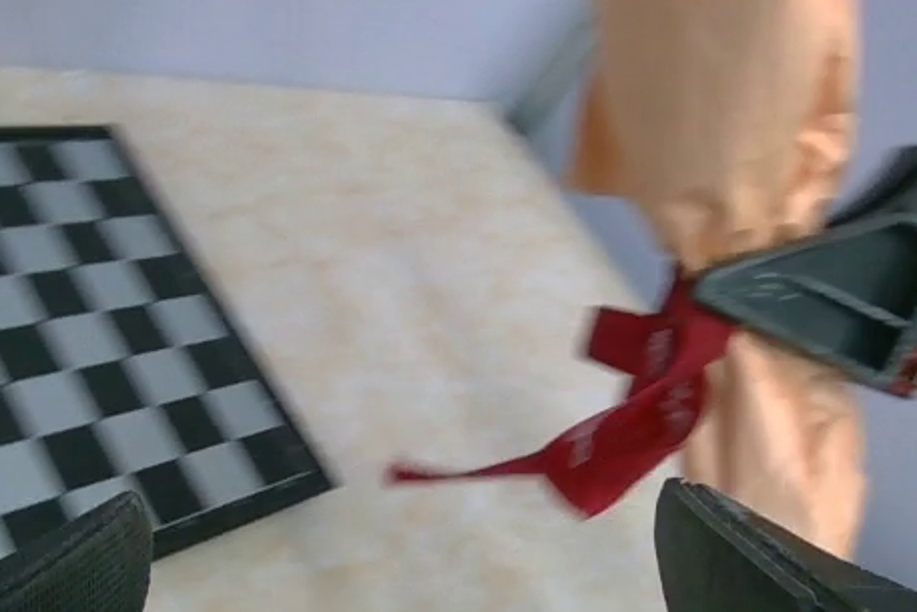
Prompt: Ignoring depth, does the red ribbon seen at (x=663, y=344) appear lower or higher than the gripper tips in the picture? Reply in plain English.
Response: The red ribbon seen at (x=663, y=344) is higher in the picture.

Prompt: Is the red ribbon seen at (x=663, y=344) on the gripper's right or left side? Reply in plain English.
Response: Going by the photo, right.

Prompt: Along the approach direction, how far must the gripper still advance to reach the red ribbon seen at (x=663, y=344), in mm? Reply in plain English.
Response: Around 154 millimetres forward.

